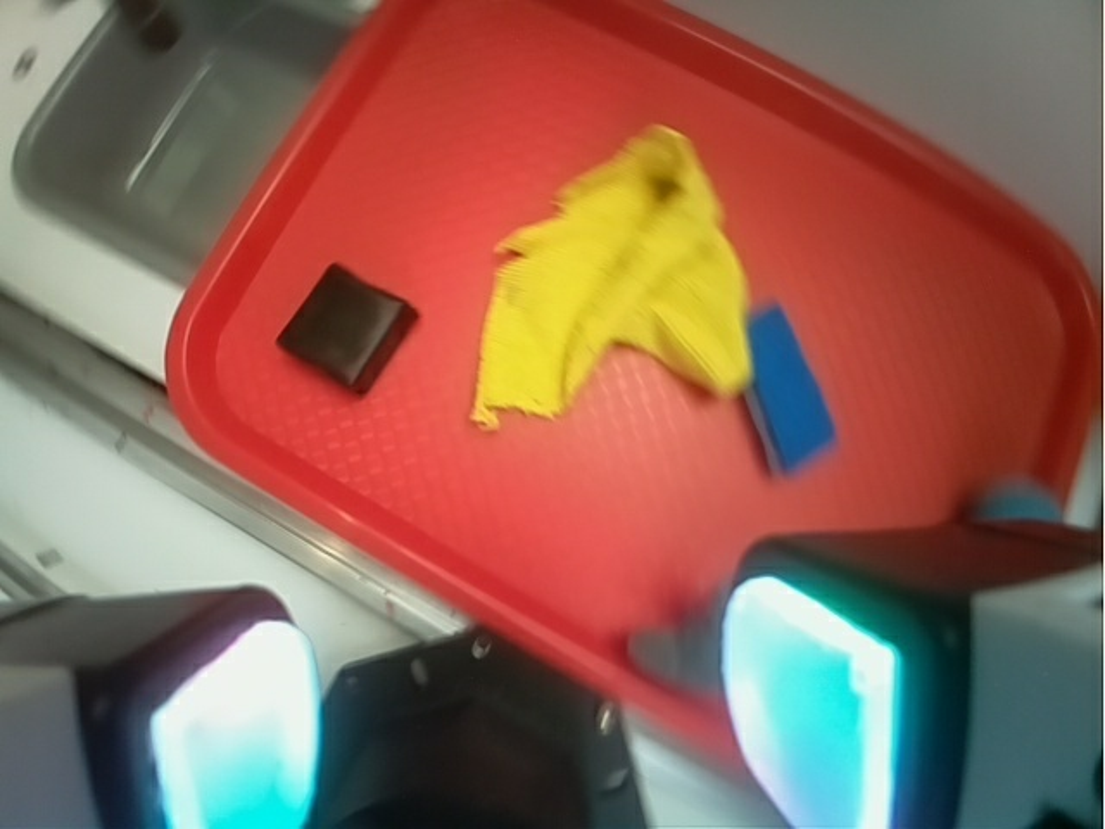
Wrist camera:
1. Before the grasp: does the black box fit within a 0.82 in grip aperture?
nope
2. what is distance of the red tray to the camera
Give it in inches.
Depth: 9.9 in.
3. Let me know the depth of the yellow cloth. Give it in inches.
Around 9.6 in.
